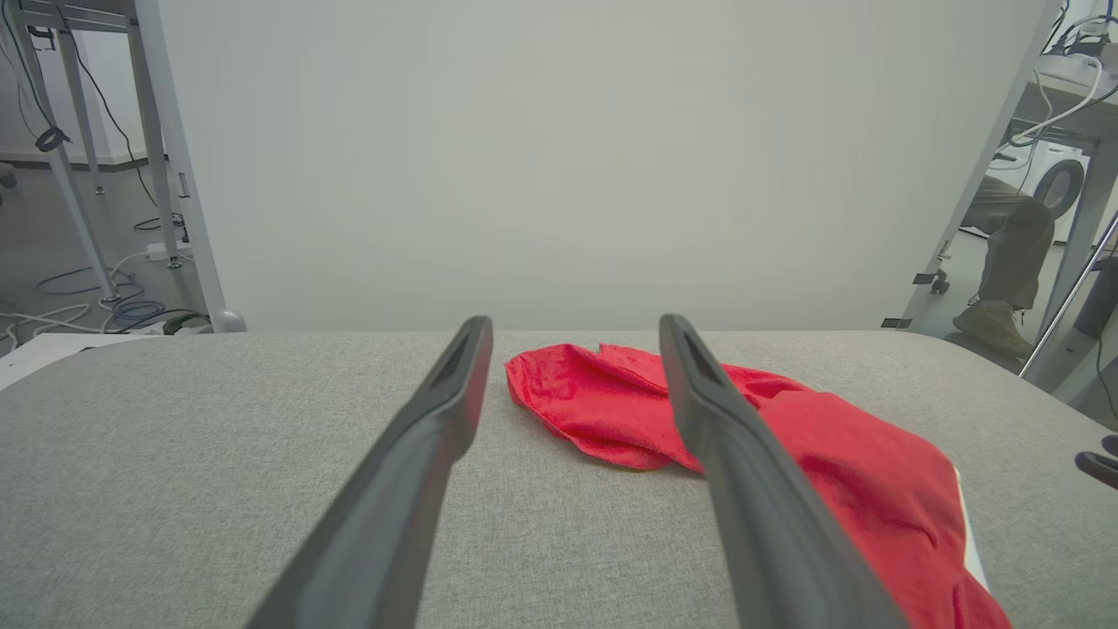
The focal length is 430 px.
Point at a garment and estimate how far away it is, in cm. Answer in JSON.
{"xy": [1011, 217], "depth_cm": 143.7}
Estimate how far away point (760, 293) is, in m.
0.72
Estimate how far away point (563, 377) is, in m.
0.34
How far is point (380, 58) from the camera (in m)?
0.52
